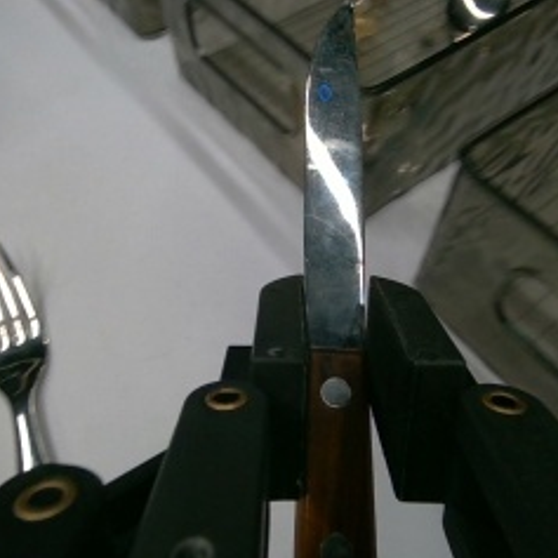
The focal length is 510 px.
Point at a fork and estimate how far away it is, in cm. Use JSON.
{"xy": [15, 344], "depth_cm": 20.7}
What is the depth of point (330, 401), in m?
0.09
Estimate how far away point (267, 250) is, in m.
0.23
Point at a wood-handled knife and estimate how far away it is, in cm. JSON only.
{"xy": [335, 509], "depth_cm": 7.8}
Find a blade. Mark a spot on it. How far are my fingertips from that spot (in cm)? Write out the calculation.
Where the fingertips would meet: pixel (324, 310), depth ≈ 11.2 cm
Blade: pixel (335, 220), depth ≈ 9.8 cm
Ahead = object depth - fingertip depth = 9.8 - 11.2 = -1.4 cm
Right of the fingertips ≈ 0.1 cm
Down from the fingertips ≈ -1.8 cm
Distance = √(ahead² + right² + down²) = √((-1.4)² + 0.1² + (-1.8)²) = 2.3 cm
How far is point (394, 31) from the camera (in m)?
0.31
